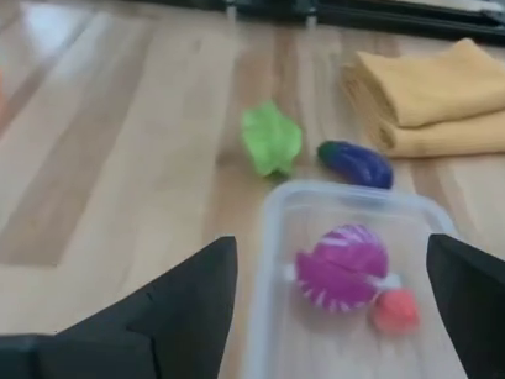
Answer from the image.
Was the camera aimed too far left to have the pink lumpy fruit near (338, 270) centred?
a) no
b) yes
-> b
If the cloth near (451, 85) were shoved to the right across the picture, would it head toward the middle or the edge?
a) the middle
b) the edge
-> b
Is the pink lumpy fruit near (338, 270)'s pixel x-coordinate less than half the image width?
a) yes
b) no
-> b
